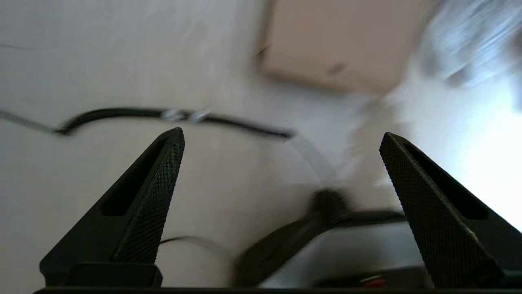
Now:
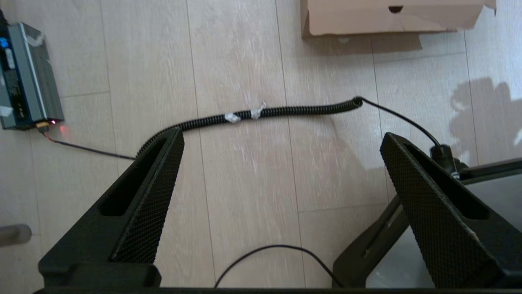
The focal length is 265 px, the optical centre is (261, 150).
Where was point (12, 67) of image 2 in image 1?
out of view
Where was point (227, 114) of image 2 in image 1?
[171, 110]
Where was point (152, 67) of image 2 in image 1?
[95, 39]
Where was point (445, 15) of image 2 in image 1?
[367, 86]
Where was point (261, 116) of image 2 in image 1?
[202, 120]
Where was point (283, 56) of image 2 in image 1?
[234, 69]
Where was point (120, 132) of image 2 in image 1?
[43, 98]
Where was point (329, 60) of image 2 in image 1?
[274, 85]
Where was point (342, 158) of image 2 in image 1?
[263, 171]
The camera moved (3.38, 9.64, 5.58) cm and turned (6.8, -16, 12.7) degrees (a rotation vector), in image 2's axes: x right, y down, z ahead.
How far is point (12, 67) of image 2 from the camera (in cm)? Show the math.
Match in image 1: out of view, so can't triangulate
Estimated depth ≈ 61.7 cm
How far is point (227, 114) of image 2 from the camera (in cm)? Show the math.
Match in image 1: (171, 110)
Lens distortion: small
Without the rotation = (171, 110) rotated by (-6.8, 16, -12.7) degrees = (245, 155)
Disparity in y = 155 − 114 = 41 px
Pixels from centre = 155 − 150 = 5 px
Depth = (focal length × move down − pixels from centre × move ahead) ÷ disparity = (265 × 9.64 − 5 × 5.58) ÷ 41 = (2554.6 − 27.9) ÷ 41 = 2526.7 ÷ 41 = 61.6 cm
